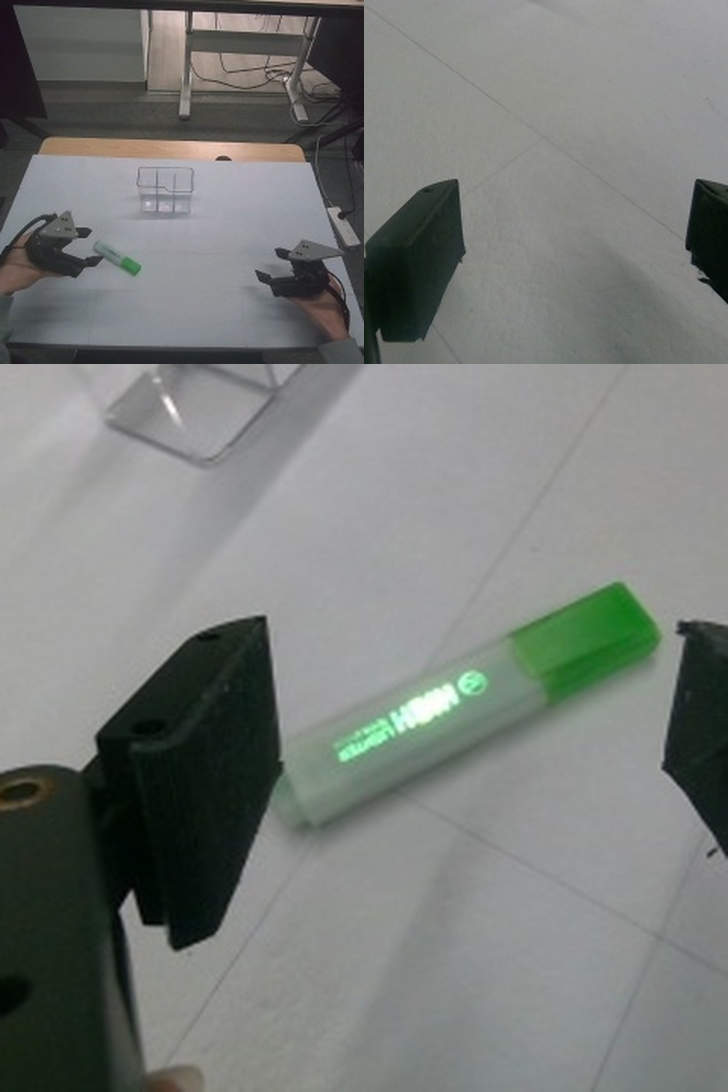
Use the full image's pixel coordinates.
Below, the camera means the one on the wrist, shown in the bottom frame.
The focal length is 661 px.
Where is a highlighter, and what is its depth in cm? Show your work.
Pixel: (471, 698)
Endpoints: (444, 670), (479, 740)
Apparent span = sqrt((479 - 444)^2 + (740 - 670)^2) = 78 px
True span ≈ 2.3 cm
Distance = focal length * true span / apparent span = 661 * 2.3 / 78 = 19.5 cm
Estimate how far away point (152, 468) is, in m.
0.25
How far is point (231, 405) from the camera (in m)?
0.26
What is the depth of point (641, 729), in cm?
19.2
